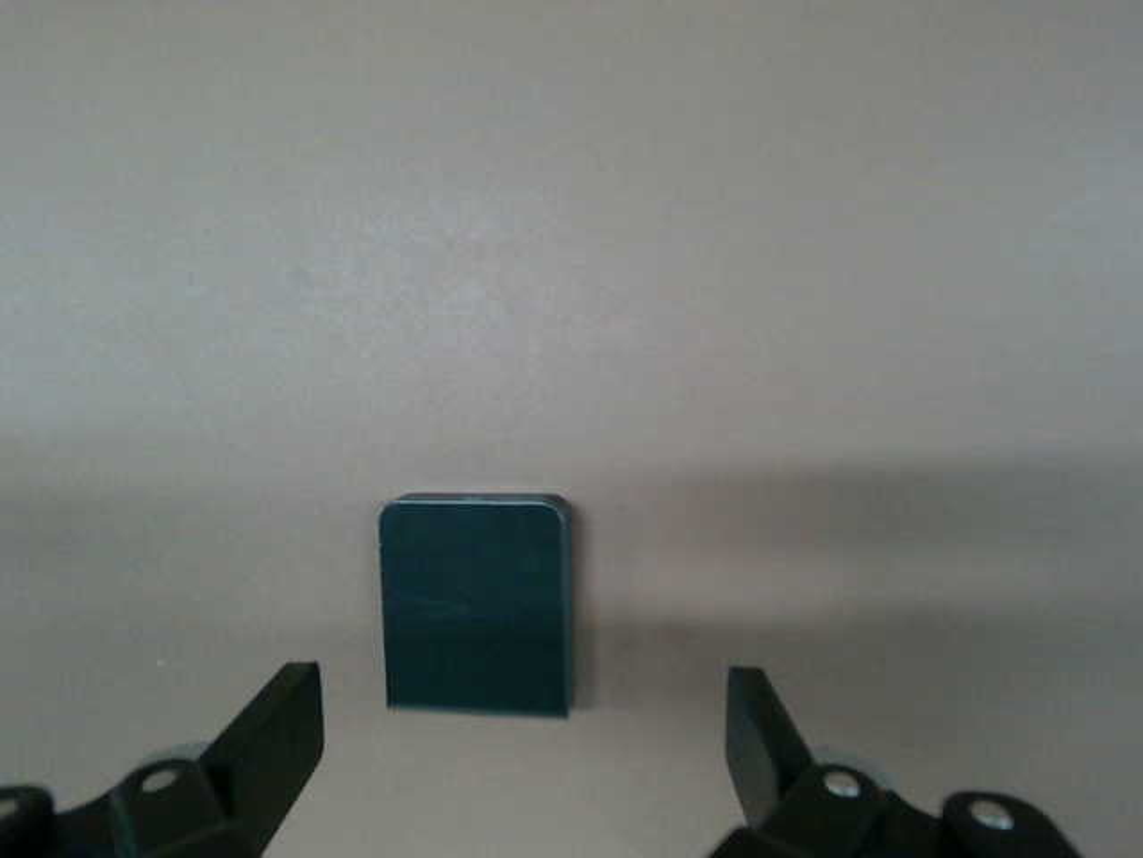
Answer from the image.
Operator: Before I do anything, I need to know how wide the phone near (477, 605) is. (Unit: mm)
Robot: About 72 millimeters
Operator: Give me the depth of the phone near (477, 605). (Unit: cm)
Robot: About 25.8 centimeters
